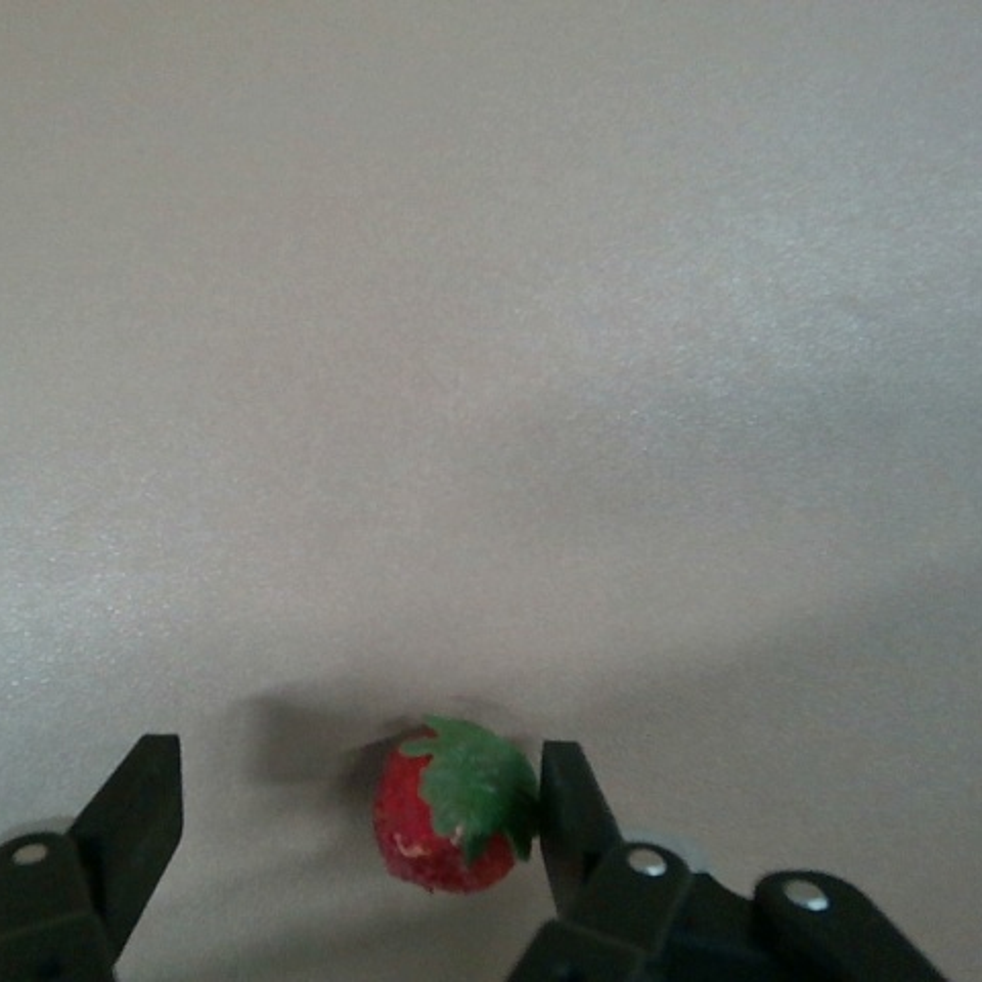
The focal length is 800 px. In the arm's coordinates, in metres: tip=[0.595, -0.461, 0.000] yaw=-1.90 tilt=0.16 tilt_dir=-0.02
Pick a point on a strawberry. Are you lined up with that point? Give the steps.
Strawberry: at (457, 788)
Spot straight below the gripper: (360, 791)
Gap right in the image ~ 0.020 m
Gap up in the image ~ 0.009 m
Image right, in the arm's axes = (cos(yaw), sin(yaw)) = (cos(-1.90), sin(-1.90)) = (-0.323, -0.946)
Image up, in the arm's axes = (-sin(yaw), cos(yaw)) = (0.946, -0.323)
Move = gap right * image right + gap up * image up = 0.020 * (-0.323, -0.946) + 0.009 * (0.946, -0.323) = (0.002, -0.022) m
Target = tip + move = (0.595, -0.461) + (0.002, -0.022) = (0.597, -0.483) m
Distance to move = sqrt(0.002**2 + (-0.022)**2) = 0.022 m
Lined up (within 0.02 m)? 0.022 >= 0.02, so no
